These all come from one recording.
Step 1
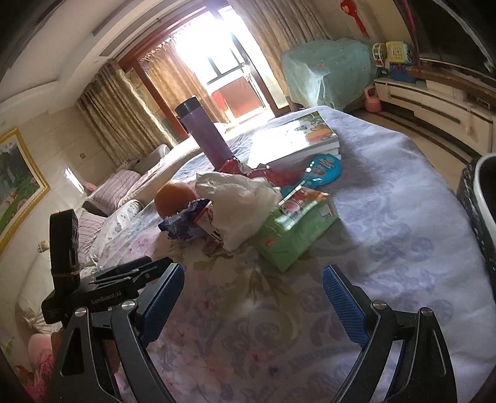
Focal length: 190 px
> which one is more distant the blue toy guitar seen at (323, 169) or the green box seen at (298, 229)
the blue toy guitar
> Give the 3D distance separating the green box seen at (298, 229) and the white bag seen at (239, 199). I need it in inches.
around 2.2 inches
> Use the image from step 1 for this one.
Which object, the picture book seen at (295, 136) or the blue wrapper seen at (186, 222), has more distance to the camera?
the picture book
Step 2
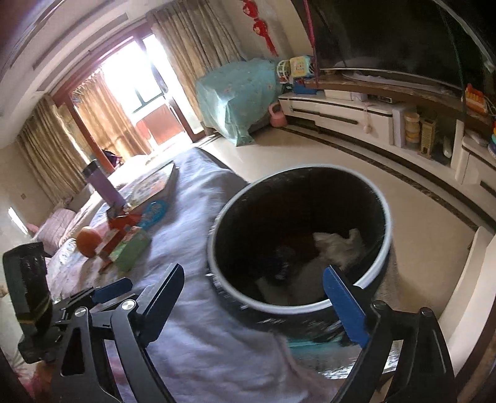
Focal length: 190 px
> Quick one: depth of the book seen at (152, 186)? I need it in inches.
around 17.1 inches
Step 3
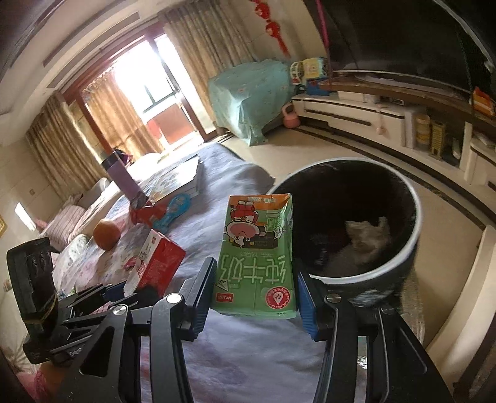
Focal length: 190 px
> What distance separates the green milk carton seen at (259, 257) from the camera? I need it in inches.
around 4.3 inches
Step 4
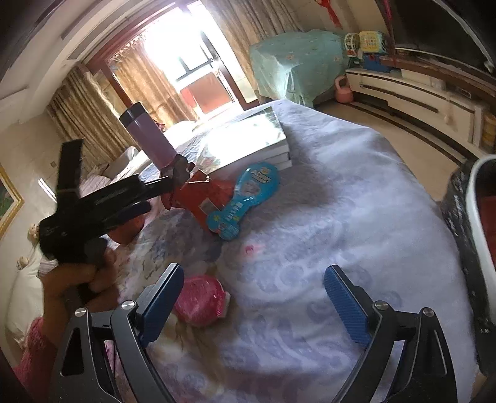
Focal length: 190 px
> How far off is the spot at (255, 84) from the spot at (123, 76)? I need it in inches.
around 81.4 inches
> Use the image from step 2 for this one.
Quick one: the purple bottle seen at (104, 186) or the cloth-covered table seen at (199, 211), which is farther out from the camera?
the purple bottle
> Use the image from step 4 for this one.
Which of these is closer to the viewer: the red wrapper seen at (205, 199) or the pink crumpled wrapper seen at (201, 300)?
the pink crumpled wrapper
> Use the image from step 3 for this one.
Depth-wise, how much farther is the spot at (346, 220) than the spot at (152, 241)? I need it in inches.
around 4.5 inches
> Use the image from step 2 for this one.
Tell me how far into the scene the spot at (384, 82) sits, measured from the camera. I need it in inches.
around 25.6 inches
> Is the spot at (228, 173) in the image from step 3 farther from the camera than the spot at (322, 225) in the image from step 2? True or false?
true
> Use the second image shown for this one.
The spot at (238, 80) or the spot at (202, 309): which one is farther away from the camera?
the spot at (238, 80)
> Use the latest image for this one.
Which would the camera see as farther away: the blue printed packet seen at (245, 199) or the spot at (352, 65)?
the spot at (352, 65)
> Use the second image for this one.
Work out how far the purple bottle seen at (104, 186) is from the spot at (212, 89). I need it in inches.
around 62.2 inches
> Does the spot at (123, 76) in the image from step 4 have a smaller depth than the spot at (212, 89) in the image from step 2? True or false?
false
